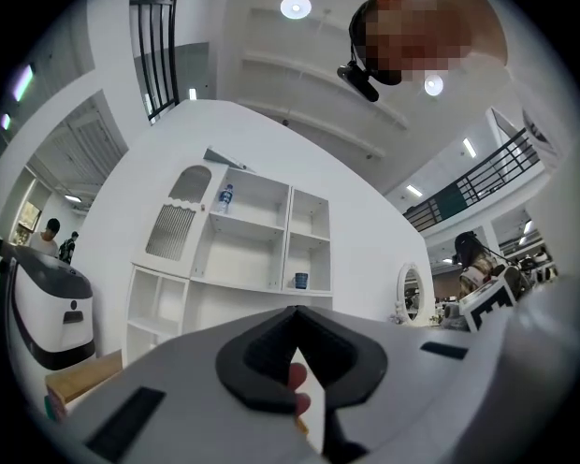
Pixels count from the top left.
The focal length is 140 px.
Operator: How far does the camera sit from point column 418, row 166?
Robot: 334.0 cm.
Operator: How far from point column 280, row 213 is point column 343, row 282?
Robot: 68.7 cm.
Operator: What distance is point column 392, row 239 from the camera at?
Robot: 138.3 cm.
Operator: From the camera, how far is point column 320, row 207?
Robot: 101.1 cm.
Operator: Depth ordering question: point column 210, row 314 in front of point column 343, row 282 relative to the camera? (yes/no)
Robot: Yes.
